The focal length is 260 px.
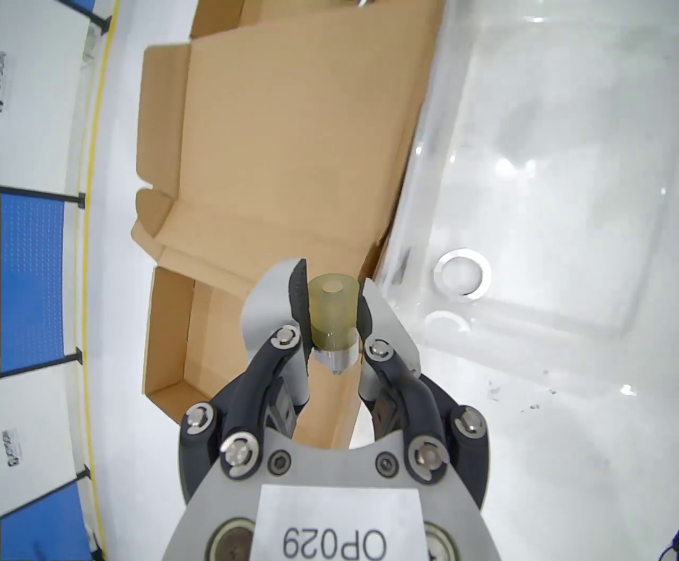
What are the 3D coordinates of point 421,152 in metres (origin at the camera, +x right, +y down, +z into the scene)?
(0.062, -0.087, 0.165)

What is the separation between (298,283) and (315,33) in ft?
0.859

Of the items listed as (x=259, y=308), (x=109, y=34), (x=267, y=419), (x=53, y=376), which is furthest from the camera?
(x=53, y=376)

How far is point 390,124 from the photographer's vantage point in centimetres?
21.0

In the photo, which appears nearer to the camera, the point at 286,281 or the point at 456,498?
the point at 456,498

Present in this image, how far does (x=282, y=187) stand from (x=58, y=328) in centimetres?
279.5

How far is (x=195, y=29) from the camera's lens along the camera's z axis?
0.965ft

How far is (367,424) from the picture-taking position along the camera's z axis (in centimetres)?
29.3

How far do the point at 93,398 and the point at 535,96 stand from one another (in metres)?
3.107

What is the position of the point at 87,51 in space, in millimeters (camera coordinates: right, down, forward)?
(-1843, -1774, 1680)

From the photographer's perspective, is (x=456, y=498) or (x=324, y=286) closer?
(x=456, y=498)

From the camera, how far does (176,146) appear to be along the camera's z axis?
0.325 meters

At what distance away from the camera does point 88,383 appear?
2070 mm

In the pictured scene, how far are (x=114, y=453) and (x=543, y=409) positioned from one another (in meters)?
3.011

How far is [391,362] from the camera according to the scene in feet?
0.264

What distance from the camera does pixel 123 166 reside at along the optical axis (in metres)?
1.616

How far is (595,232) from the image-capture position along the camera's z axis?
0.194 m
